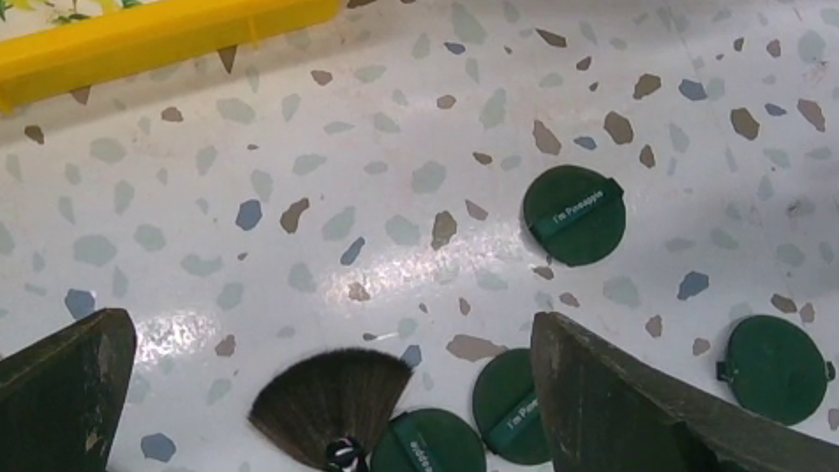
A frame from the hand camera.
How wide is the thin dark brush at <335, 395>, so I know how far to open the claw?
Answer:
5.3 cm
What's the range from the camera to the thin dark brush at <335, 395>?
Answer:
30.6 cm
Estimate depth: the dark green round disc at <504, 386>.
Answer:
32.0 cm
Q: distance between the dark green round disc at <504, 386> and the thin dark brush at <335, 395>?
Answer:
7.9 cm
